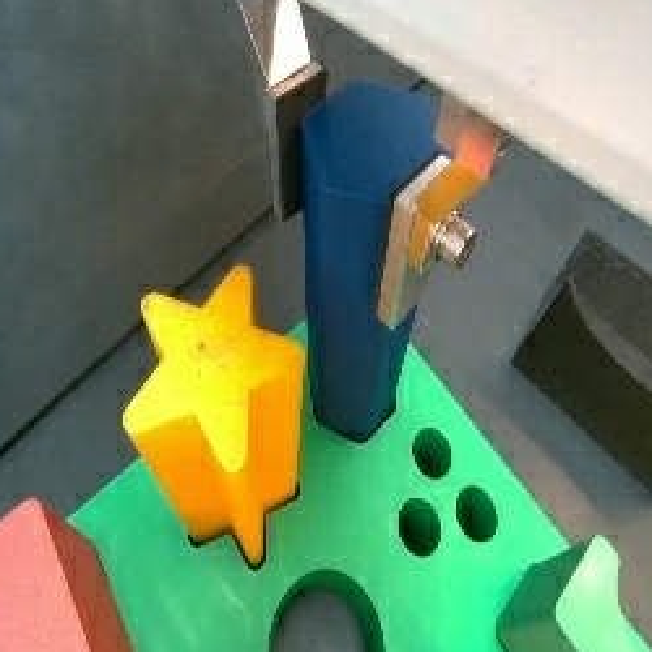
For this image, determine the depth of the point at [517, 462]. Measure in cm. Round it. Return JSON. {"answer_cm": 28}
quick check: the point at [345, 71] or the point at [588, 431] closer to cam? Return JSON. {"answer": "point at [588, 431]"}
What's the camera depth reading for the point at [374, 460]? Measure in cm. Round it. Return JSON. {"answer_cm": 22}
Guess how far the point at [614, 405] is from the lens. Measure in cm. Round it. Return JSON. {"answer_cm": 27}
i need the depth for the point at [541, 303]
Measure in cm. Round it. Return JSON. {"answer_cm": 34}
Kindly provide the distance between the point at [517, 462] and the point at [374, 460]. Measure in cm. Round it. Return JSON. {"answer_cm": 12}
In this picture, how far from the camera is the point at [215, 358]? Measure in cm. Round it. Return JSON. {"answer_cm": 12}
